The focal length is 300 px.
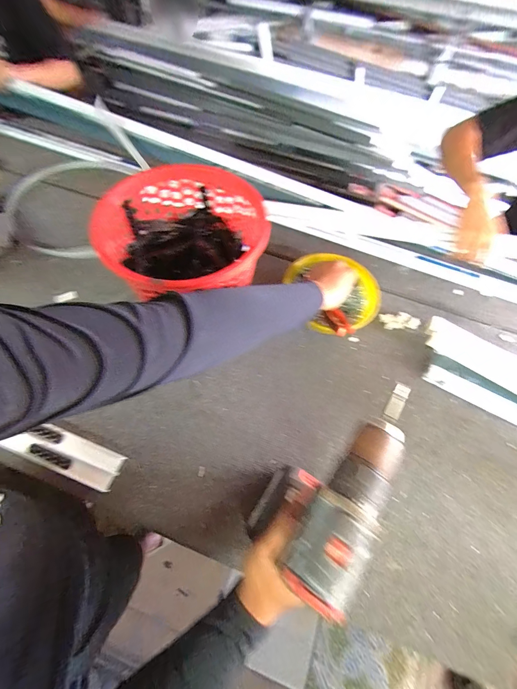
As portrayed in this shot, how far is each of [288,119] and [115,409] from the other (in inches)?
65.90

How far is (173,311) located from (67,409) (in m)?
0.129

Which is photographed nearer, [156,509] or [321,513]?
[321,513]

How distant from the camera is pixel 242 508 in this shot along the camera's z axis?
504 mm

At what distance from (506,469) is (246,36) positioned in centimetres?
232.3

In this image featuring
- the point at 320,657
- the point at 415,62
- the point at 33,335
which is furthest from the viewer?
the point at 415,62

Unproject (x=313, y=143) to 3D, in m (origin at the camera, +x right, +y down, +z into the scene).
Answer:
(0.282, -1.025, 1.526)

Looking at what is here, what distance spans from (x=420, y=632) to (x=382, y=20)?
88.45 inches

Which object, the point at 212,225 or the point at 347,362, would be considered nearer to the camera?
the point at 212,225

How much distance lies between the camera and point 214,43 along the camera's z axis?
163.7 centimetres

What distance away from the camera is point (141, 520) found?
1.600 feet

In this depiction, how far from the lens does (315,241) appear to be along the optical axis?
0.805 meters

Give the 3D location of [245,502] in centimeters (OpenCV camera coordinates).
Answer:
(-2.3, 26.8, 50.8)

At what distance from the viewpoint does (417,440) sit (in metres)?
0.572

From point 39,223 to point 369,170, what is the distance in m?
1.487

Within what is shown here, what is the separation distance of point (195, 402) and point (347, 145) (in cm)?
151.8

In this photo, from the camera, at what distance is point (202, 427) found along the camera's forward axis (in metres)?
0.561

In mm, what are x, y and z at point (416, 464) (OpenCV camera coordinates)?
(289, 220, 546)

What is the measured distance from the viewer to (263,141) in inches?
63.29

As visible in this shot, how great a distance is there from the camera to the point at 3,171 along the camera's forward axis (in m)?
0.874

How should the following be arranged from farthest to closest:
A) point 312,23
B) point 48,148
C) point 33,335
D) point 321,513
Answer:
point 312,23
point 48,148
point 321,513
point 33,335

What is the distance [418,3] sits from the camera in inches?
52.77

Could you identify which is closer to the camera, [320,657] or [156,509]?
[156,509]
